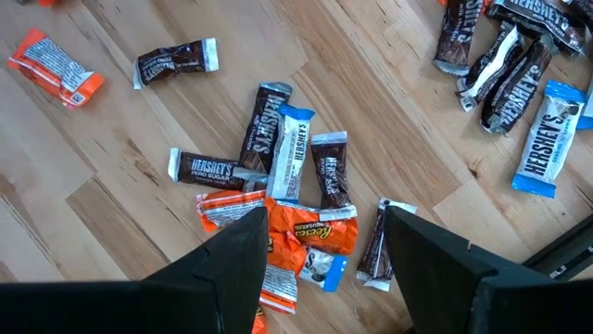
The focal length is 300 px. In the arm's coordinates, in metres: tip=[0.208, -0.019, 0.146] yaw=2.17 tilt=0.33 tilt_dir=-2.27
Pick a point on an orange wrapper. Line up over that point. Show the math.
Orange wrapper: pixel (40, 59)
Going straight down, the gripper lands at: (330, 183)
Error right in the picture ≈ -0.254 m
Error up in the picture ≈ 0.105 m
Picture right, in the arm's axes = (cos(yaw), sin(yaw)) = (cos(2.17), sin(2.17)) = (-0.564, 0.826)
Picture up, in the arm's axes = (-sin(yaw), cos(yaw)) = (-0.826, -0.564)
Move = error right × picture right + error up × picture up = -0.254 × (-0.564, 0.826) + 0.105 × (-0.826, -0.564) = (0.057, -0.269) m
New position = tip + move = (0.208, -0.019) + (0.057, -0.269) = (0.265, -0.288) m
Length of the move = √(0.057² + (-0.269)²) = 0.275 m
Lined up already (within 0.02 m)? 0.275 ≥ 0.02, so no
